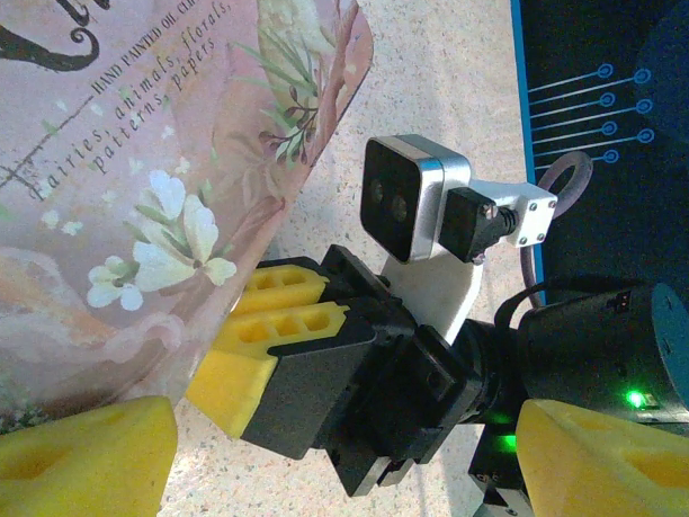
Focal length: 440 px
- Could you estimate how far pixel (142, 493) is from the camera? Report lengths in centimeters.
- About 8.0 cm
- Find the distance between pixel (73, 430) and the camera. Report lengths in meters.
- About 0.073 m
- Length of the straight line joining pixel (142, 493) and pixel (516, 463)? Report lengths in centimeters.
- About 19.7 cm
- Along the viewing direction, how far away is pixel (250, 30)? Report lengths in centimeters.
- About 12.4 cm
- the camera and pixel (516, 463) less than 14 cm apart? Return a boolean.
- False
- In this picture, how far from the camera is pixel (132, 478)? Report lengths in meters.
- About 0.076 m
